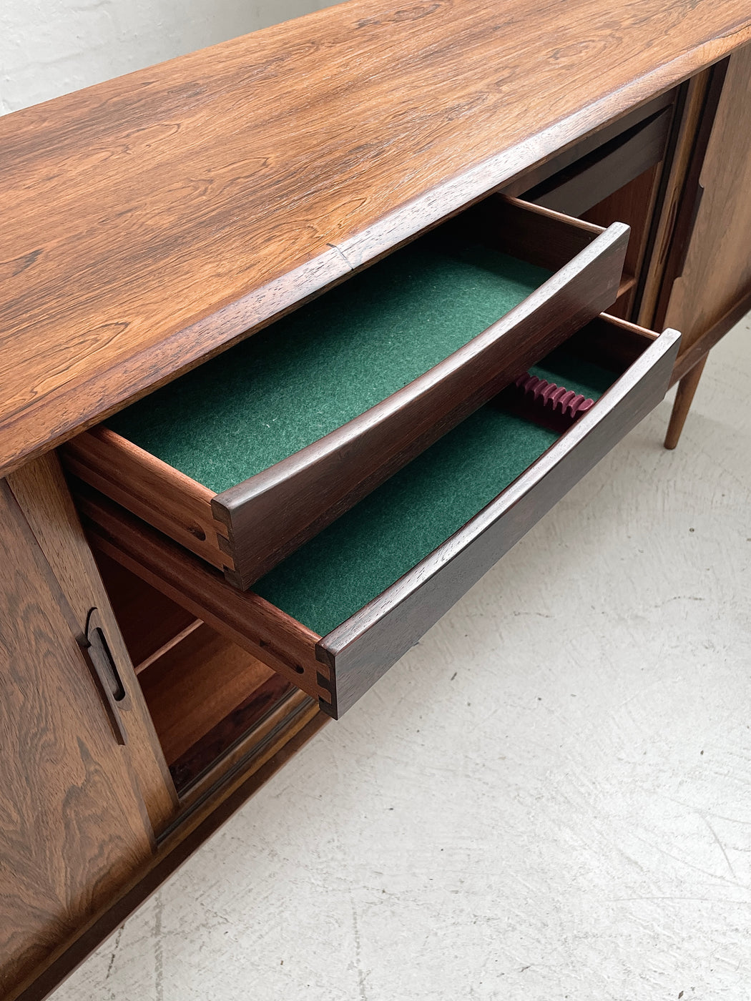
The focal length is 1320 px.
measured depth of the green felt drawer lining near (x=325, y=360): 1.42 m.
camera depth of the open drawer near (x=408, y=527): 1.39 m.
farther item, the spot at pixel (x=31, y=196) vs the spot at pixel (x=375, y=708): The spot at pixel (x=375, y=708).
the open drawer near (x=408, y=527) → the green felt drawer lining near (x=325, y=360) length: 0.20 m.
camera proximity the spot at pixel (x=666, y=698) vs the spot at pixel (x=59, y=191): The spot at pixel (x=59, y=191).
